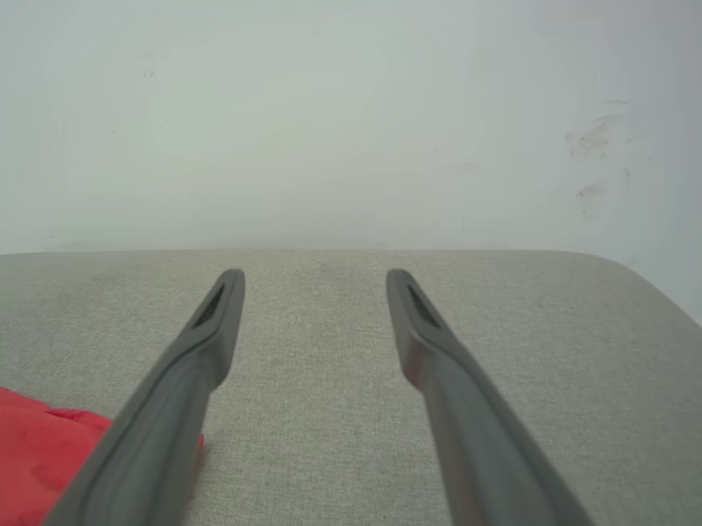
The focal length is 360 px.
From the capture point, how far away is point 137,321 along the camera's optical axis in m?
0.367

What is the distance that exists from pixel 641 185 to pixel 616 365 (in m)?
0.456

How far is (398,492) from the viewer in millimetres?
233

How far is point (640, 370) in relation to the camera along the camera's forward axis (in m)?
0.326

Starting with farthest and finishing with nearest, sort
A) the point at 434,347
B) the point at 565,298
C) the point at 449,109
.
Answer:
the point at 449,109, the point at 565,298, the point at 434,347

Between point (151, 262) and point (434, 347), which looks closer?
point (434, 347)

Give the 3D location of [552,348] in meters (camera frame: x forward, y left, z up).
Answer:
(0.343, -0.182, -0.078)

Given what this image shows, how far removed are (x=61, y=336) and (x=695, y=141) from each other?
3.035 ft

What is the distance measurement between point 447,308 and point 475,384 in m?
0.327

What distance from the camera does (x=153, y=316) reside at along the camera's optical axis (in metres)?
0.373

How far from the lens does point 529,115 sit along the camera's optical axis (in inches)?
23.12

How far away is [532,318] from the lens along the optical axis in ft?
1.246

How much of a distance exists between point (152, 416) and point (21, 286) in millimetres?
569

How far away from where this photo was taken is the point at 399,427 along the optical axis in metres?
0.269

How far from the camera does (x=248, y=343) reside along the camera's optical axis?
33.8 centimetres

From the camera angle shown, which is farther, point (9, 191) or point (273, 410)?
point (9, 191)

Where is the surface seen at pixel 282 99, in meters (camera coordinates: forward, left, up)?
(0.588, 0.115, 0.277)
